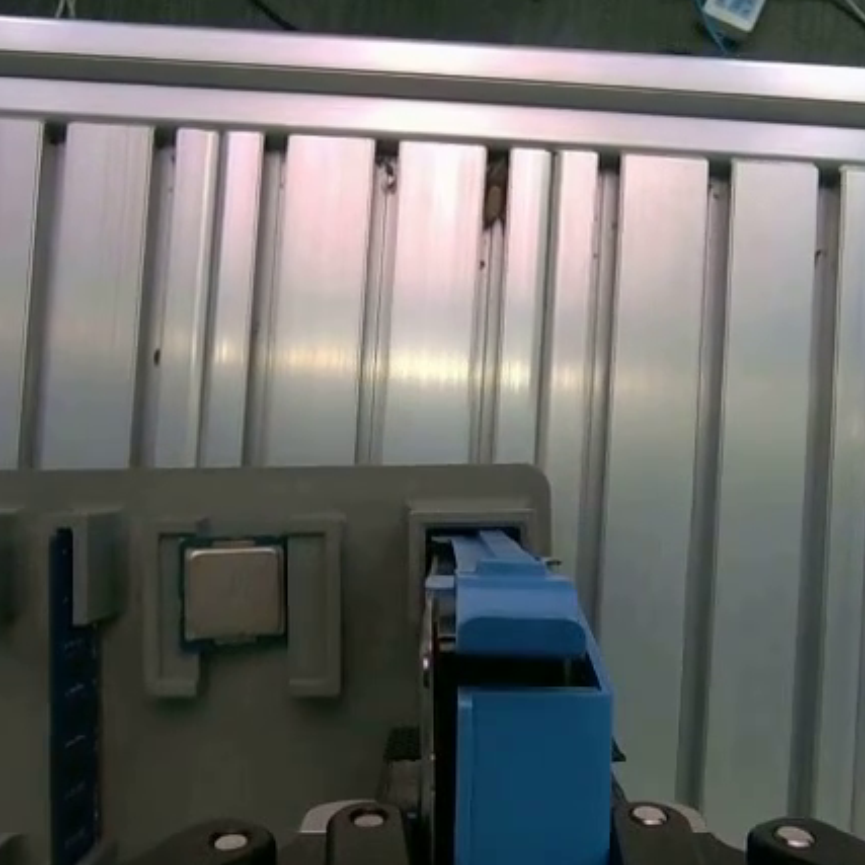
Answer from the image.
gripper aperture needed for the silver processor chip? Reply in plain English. About 3.3 centimeters, judging by the image.
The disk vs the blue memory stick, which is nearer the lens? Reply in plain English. Should be the disk.
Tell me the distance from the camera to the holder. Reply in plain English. Depth: 27.5 centimeters.
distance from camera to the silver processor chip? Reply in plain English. Close to 26.6 centimeters.
